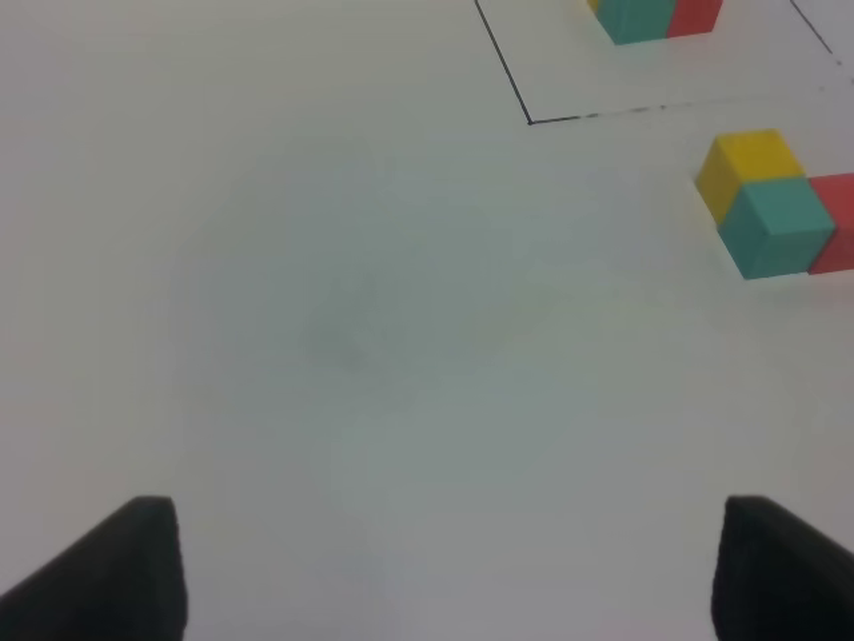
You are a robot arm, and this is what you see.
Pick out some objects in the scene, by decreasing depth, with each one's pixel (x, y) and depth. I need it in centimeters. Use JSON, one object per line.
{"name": "yellow cube", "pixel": [733, 160], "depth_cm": 47.2}
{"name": "green cube", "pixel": [779, 226], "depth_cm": 44.2}

